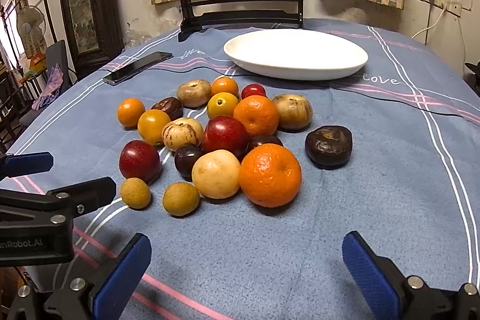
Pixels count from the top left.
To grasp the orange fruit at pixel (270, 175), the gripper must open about 44 millimeters.
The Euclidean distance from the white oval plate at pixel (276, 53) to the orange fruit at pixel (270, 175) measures 342 millimeters.
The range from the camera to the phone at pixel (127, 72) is 412 millimeters.
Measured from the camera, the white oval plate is 403 millimeters away.
